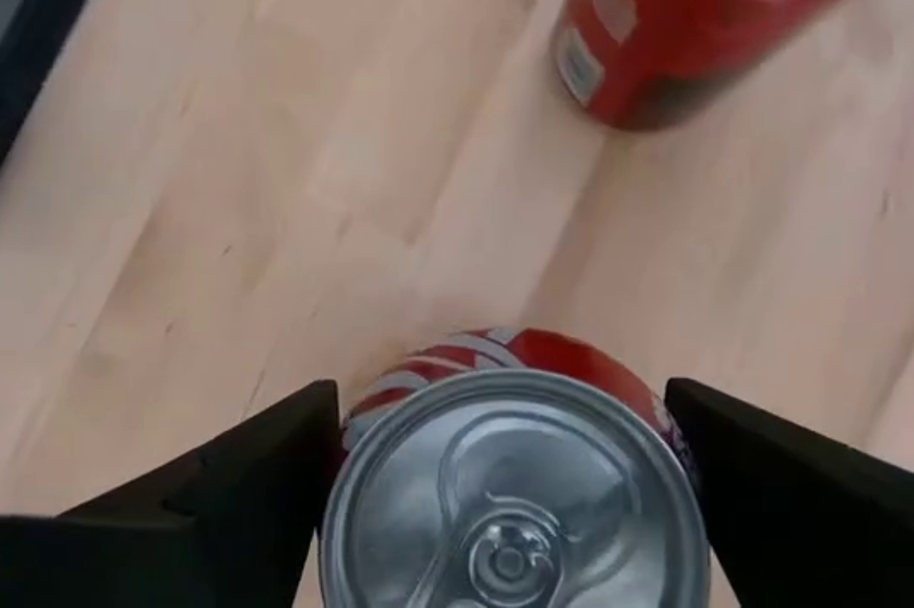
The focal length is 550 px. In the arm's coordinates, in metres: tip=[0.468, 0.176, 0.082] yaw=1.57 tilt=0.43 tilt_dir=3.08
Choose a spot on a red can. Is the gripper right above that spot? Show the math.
Red can: pixel (512, 489)
Going straight down, the gripper lands at: (508, 399)
Error right in the image: about -0.003 m
Error up in the image: about -0.009 m
Image right, in the arm's axes = (cos(yaw), sin(yaw)) = (cos(1.57), sin(1.57)) = (0.001, 1.000)
Image up, in the arm's axes = (-sin(yaw), cos(yaw)) = (-1.000, 0.001)
Move = error right * image right + error up * image up = -0.003 * (0.001, 1.000) + (-0.009) * (-1.000, 0.001) = (0.009, -0.003) m
New position = tip + move = (0.468, 0.176) + (0.009, -0.003) = (0.477, 0.173) m
Distance to move = sqrt(0.009^2 + (-0.003)^2) = 0.009 m
Lined up (within 0.02 m)? 0.009 < 0.02, so yes
